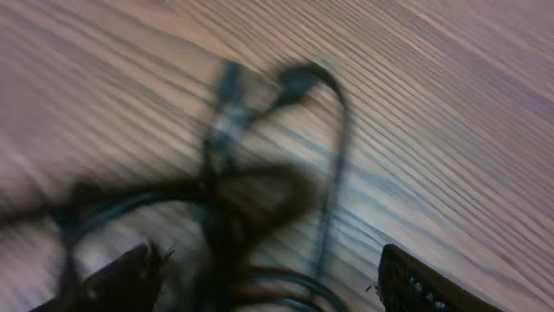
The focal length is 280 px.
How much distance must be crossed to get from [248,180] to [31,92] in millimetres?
134

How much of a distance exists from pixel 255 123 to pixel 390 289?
3.94 inches

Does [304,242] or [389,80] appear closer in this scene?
[304,242]

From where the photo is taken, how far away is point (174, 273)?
5.33 inches

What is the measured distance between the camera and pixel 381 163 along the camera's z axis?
0.148 metres

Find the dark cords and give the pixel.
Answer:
[234, 199]

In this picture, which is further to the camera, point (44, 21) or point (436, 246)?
point (44, 21)

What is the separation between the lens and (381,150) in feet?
0.491

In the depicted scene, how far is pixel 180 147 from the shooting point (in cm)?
15.0

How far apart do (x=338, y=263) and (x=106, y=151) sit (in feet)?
0.437

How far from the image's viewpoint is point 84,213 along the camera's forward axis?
0.142m

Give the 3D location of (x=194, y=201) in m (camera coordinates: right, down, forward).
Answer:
(-0.041, 0.024, 0.144)

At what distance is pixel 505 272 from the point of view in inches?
5.32

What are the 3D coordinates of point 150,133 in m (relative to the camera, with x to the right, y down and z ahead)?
(-0.067, -0.012, 0.152)

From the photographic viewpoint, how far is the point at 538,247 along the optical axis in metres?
0.138

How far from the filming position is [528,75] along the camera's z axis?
160mm
